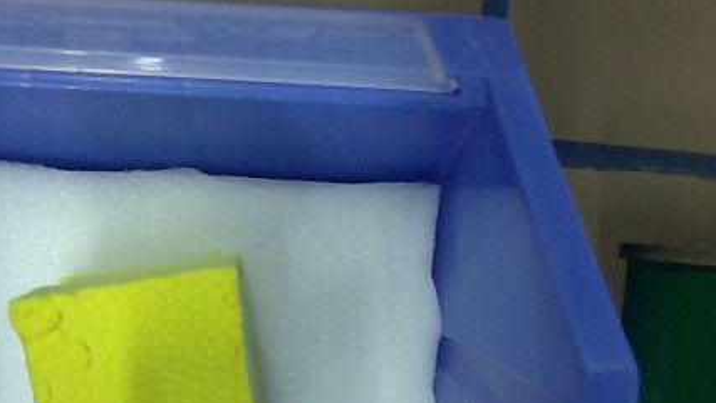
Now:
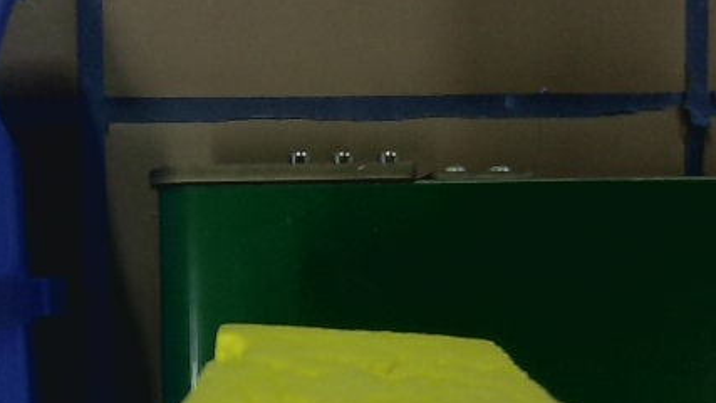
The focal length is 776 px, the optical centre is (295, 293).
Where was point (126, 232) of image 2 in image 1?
hidden
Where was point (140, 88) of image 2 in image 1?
hidden
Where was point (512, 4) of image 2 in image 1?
out of view
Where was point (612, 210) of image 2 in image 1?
out of view
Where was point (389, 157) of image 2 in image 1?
out of view
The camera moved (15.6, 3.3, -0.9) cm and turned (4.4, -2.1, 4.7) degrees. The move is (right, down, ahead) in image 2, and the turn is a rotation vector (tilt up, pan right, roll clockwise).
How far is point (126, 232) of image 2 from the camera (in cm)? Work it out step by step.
Match in image 1: hidden, so can't triangulate
Depth by eye ≈ 30.1 cm
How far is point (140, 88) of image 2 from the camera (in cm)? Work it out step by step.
Match in image 1: hidden, so can't triangulate
Depth by eye ≈ 30.0 cm
